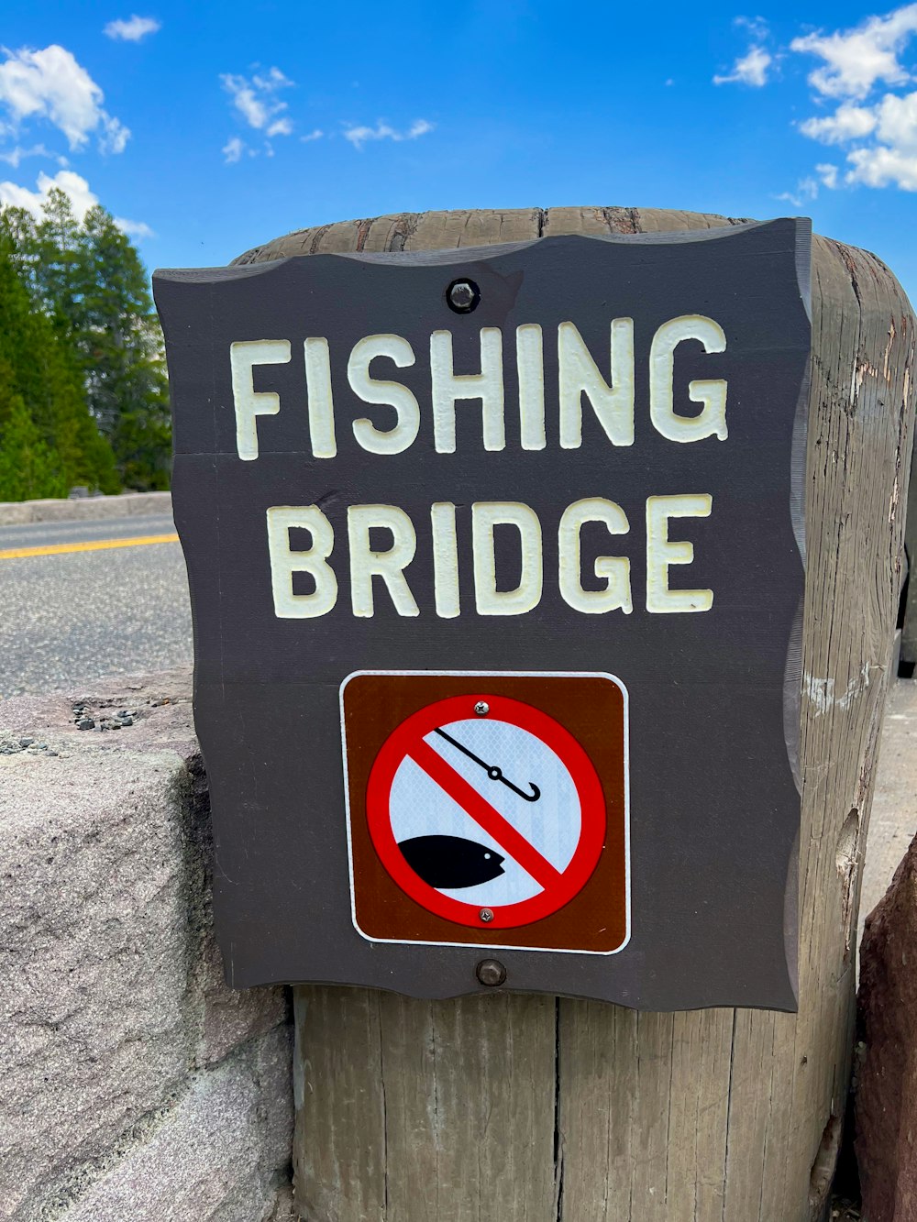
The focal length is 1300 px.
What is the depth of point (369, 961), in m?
0.731
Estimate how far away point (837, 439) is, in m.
0.734
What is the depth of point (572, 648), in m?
0.678
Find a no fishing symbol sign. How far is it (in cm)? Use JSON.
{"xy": [487, 810], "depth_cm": 70.4}
